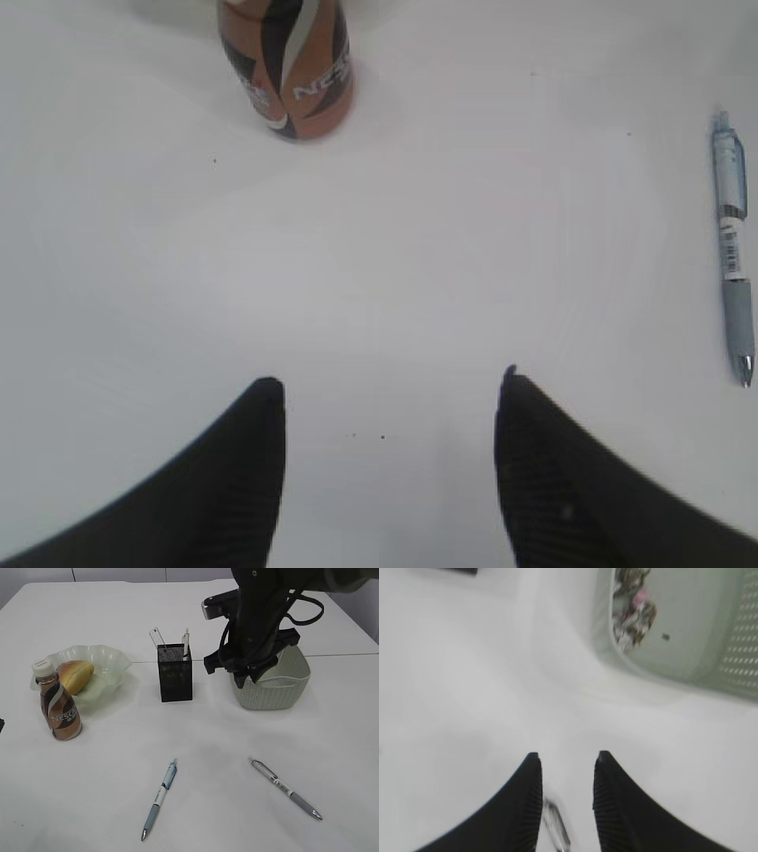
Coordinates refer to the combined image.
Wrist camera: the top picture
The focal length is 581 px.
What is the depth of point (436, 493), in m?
0.30
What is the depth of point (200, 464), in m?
0.08
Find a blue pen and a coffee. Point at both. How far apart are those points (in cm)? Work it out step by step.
Blue pen: at (734, 266), depth ~ 31.2 cm
Coffee: at (290, 71), depth ~ 25.5 cm
Difference across the image ~ 24.3 cm
Depth difference = 31.2 - 25.5 = 5.7 cm
Straight-line distance = sqrt(difference across the image**2 + depth difference**2) = sqrt(24.3**2 + 5.7**2) = 25.0 cm
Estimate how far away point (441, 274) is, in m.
0.32
